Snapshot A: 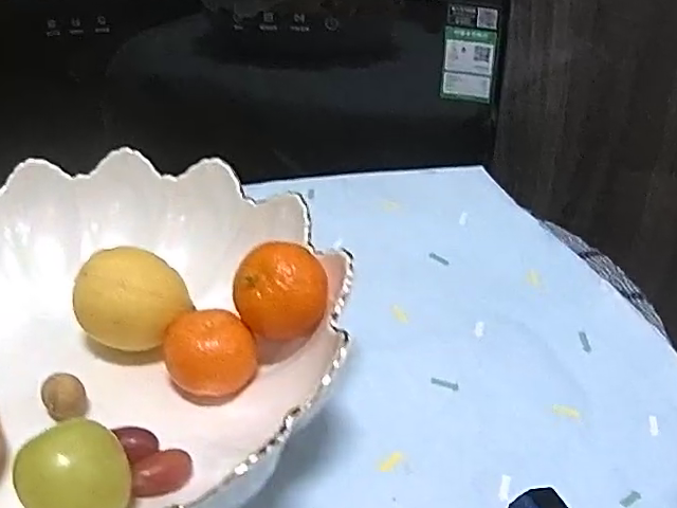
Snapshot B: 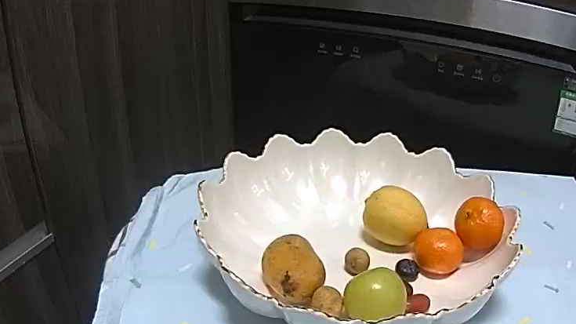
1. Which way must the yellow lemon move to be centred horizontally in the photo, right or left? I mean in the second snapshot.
left
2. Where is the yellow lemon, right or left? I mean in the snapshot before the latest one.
left
